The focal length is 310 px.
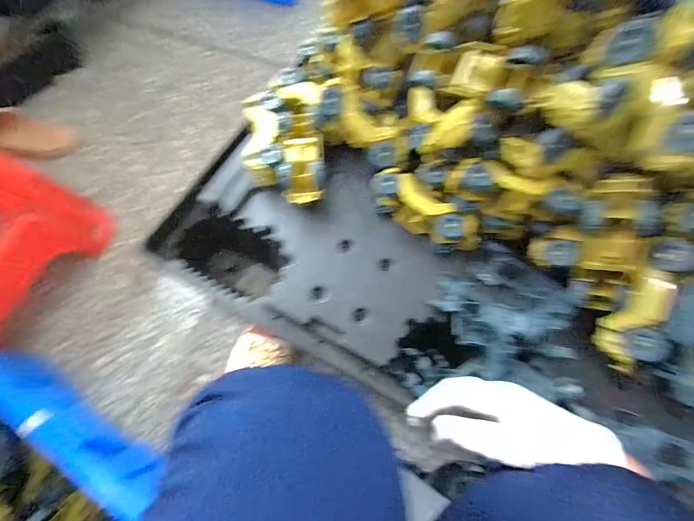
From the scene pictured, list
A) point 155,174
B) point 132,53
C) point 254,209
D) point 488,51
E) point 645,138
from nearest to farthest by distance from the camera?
1. point 645,138
2. point 488,51
3. point 254,209
4. point 155,174
5. point 132,53

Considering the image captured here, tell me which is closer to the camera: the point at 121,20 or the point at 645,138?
the point at 645,138

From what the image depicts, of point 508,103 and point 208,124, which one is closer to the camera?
point 508,103

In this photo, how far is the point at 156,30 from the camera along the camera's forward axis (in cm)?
84.4

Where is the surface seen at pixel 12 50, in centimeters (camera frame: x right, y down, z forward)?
(-78.7, -49.2, 71.7)

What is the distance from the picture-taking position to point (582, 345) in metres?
0.40

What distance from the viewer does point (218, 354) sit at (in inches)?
21.79

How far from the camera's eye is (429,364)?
443mm

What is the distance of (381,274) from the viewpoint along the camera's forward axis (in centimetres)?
47.6

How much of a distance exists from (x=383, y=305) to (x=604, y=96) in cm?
34.5

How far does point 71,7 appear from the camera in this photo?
802mm

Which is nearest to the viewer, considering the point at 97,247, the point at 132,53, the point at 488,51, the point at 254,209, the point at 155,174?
the point at 488,51

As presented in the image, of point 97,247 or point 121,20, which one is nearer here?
point 97,247

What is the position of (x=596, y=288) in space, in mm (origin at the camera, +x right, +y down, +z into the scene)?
(329, 37, 402)

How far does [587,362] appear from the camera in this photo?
1.294ft

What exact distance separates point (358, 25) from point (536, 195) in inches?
13.65

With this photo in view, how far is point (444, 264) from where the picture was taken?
489mm

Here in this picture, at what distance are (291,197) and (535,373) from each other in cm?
41.8

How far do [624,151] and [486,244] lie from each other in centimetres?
18.3

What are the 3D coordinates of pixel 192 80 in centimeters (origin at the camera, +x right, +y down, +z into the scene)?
(-39.9, -46.4, 78.8)

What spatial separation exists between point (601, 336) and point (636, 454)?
0.13 meters

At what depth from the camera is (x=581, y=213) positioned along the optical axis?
0.38 metres

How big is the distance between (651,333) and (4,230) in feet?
2.95
